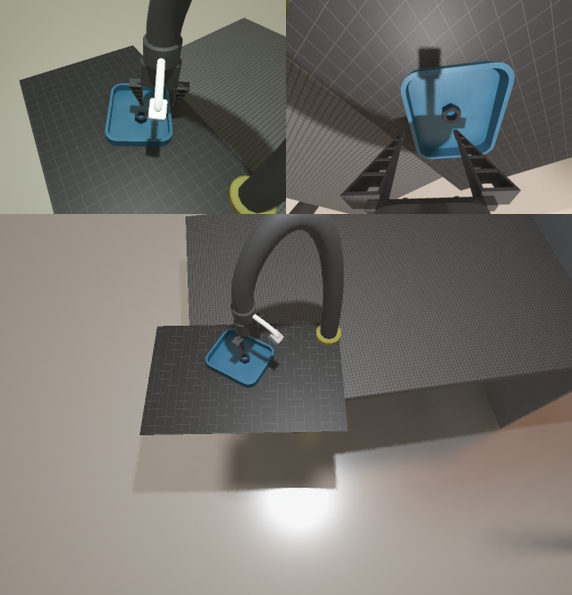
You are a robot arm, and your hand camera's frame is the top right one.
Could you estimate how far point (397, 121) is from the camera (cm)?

about 21.2 cm

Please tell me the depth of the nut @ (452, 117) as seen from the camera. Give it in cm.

about 19.3 cm

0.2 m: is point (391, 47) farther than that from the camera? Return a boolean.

false

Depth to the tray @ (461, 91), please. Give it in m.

about 0.175 m

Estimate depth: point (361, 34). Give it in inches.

about 5.4 in

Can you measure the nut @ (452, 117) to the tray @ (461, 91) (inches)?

about 2.1 in

